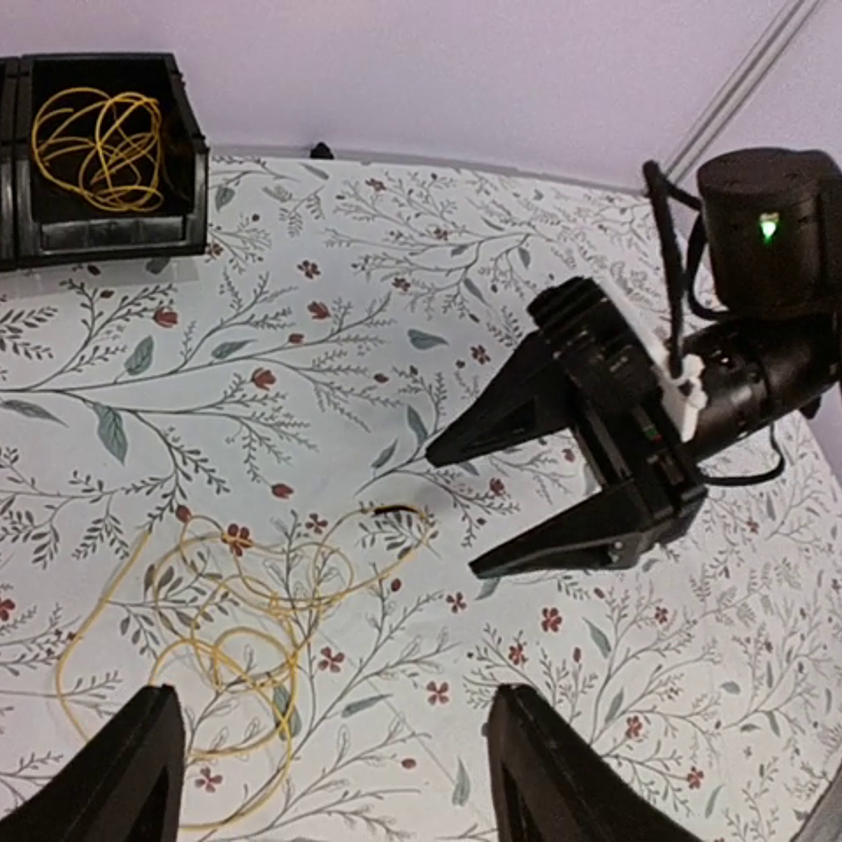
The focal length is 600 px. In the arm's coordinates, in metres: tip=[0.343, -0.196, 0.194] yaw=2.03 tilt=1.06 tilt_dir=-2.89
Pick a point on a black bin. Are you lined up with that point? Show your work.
Black bin: pixel (62, 228)
Going straight down, the gripper lands at: (198, 737)
Offset right in the picture ≈ -0.121 m
Offset up in the picture ≈ 0.262 m
Picture right, in the arm's axes = (cos(yaw), sin(yaw)) = (cos(2.03), sin(2.03)) = (-0.443, 0.896)
Picture up, in the arm's axes = (-sin(yaw), cos(yaw)) = (-0.896, -0.443)
Move = offset right * picture right + offset up * picture up = -0.121 * (-0.443, 0.896) + 0.262 * (-0.896, -0.443) = (-0.181, -0.224) m
Target = tip + move = (0.343, -0.196) + (-0.181, -0.224) = (0.162, -0.420) m
Distance to move = sqrt((-0.181)^2 + (-0.224)^2) = 0.288 m
Lined up (within 0.02 m)? 0.288 >= 0.02, so no
